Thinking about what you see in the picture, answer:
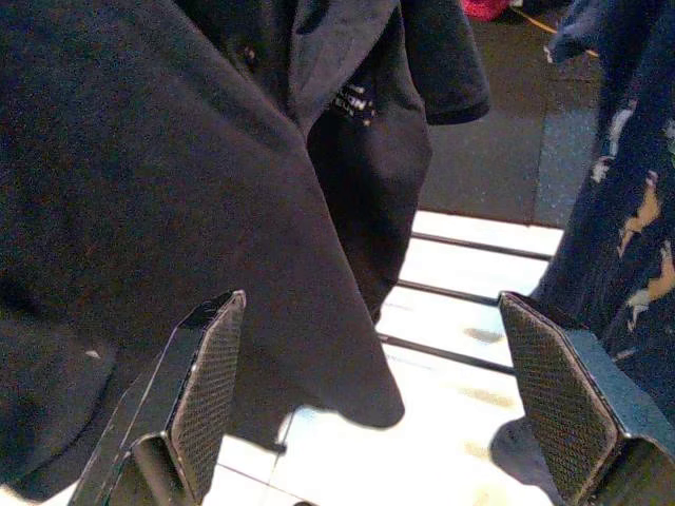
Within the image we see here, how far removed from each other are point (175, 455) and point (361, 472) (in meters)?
0.755

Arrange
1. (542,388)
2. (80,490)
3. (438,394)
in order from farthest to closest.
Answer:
(438,394) > (542,388) > (80,490)

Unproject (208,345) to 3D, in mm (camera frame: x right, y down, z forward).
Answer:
(-25, 19, 84)

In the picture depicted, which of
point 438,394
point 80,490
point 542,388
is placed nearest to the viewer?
point 80,490

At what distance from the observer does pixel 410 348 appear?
2.710 feet

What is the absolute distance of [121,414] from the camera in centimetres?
7.0

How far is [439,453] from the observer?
28.49 inches

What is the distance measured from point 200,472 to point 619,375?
7.6 centimetres

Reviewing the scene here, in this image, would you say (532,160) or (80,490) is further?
(532,160)

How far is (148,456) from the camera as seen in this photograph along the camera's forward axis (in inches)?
2.60

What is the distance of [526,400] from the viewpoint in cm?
9.8

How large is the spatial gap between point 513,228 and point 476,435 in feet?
1.339

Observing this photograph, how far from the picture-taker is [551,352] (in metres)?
0.086

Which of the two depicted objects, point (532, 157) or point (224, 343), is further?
point (532, 157)

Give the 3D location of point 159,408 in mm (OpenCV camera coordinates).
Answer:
(-29, 26, 70)

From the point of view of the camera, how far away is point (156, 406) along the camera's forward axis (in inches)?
2.76

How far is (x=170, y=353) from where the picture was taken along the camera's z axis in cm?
8.1

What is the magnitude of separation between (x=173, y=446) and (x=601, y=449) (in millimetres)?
69

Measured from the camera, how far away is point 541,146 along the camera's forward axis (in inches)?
37.95

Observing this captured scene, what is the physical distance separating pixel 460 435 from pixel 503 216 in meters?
0.444

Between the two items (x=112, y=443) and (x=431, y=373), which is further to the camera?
(x=431, y=373)

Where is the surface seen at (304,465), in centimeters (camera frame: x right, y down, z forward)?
(-5.9, 38.7, 75.9)
